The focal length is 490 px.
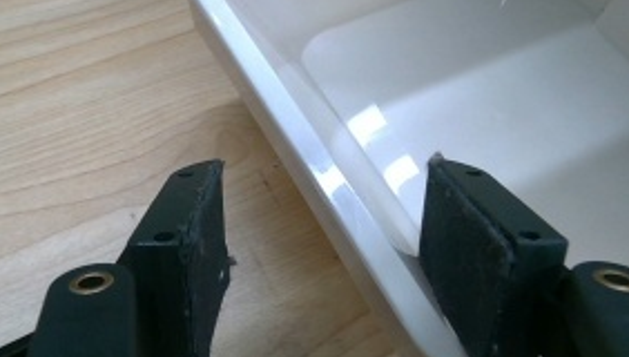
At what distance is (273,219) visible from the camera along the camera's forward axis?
0.516 ft

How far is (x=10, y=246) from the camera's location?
0.143 m

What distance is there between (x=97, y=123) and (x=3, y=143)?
3.1cm

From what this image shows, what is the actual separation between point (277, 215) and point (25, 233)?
7.9 cm

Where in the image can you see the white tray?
[509,88]

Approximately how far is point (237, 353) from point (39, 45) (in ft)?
0.465

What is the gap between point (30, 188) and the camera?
15.4 cm

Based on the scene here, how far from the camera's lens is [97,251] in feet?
0.477

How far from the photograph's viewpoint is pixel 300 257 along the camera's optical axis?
0.151 metres

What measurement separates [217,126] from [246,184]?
0.027 meters

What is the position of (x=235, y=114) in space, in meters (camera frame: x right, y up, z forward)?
(-0.029, 0.023, 0.178)

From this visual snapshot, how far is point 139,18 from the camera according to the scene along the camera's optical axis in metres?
0.199

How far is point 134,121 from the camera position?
0.172 meters

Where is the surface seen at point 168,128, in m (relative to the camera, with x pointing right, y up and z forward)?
(-0.052, 0.018, 0.172)

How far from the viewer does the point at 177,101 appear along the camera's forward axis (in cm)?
17.9
